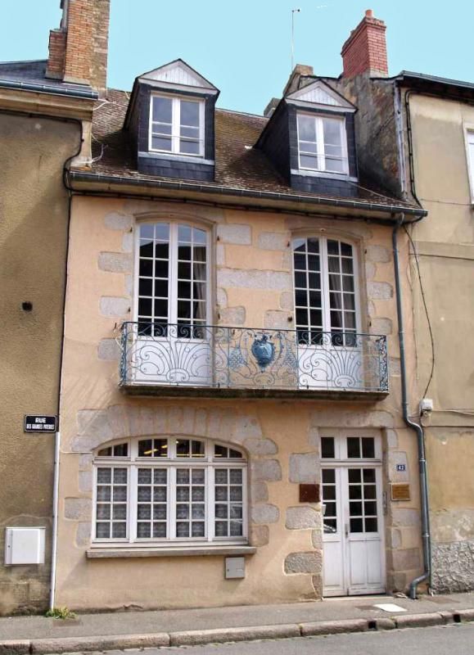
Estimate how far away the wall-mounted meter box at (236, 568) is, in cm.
878.1
